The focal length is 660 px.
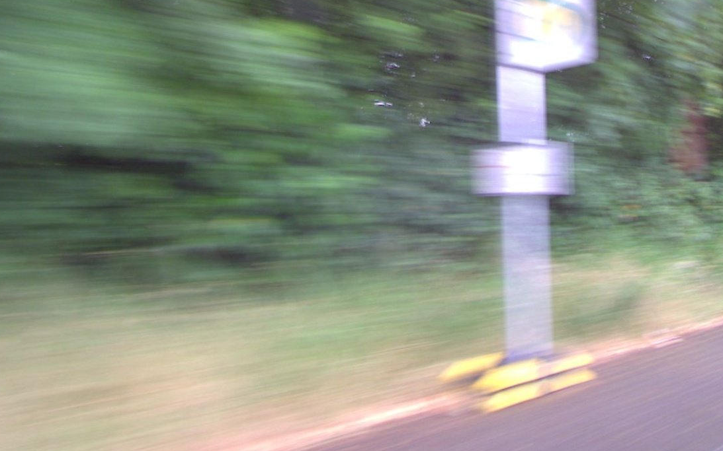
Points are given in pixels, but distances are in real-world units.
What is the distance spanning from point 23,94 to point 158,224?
7.77 feet

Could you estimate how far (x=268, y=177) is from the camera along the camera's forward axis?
17.0 feet

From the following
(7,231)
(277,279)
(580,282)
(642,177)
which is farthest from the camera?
(642,177)

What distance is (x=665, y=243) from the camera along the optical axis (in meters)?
9.24

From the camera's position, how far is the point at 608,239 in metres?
8.71

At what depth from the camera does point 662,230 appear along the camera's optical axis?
9191 millimetres

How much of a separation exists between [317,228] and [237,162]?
84 centimetres

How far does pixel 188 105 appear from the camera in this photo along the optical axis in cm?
499

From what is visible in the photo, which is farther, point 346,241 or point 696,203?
point 696,203

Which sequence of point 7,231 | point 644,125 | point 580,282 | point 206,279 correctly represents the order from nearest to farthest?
point 7,231 → point 206,279 → point 580,282 → point 644,125

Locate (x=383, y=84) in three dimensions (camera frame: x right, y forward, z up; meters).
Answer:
(0.28, 7.78, 1.63)

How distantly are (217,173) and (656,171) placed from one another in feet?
27.0

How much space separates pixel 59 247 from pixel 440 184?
3.24 m

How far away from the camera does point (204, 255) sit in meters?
5.71

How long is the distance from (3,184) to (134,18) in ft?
5.65

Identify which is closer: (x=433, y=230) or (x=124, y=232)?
(x=124, y=232)

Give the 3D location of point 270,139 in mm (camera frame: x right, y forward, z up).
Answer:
(-709, 5241, 661)

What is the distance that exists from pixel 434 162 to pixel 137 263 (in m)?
2.87

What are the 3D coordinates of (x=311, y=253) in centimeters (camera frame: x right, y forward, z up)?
(-41, 571, -23)

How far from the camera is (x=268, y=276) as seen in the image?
5.52 metres

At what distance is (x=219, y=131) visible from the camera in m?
5.42

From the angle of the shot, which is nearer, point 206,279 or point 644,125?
point 206,279

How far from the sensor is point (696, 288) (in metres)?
7.59
